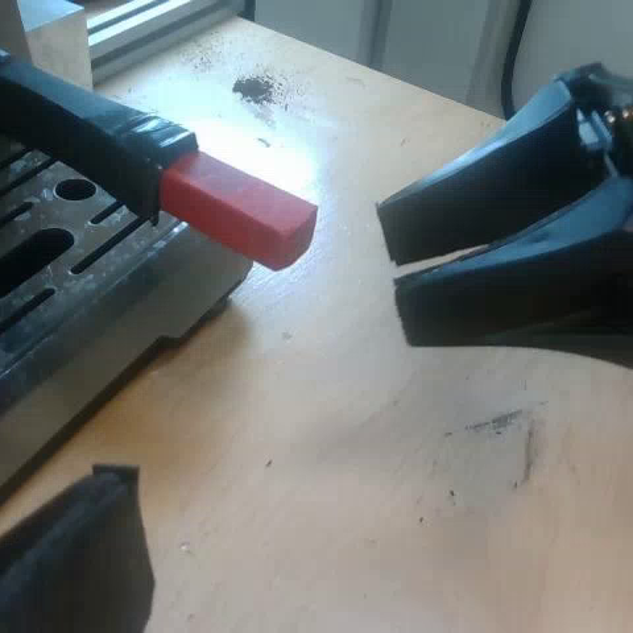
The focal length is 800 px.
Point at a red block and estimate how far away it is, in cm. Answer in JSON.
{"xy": [241, 211], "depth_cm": 24.8}
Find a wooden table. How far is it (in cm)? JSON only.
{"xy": [355, 435], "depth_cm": 38.7}
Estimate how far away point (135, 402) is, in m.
0.377
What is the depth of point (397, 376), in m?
0.421
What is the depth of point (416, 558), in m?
0.344
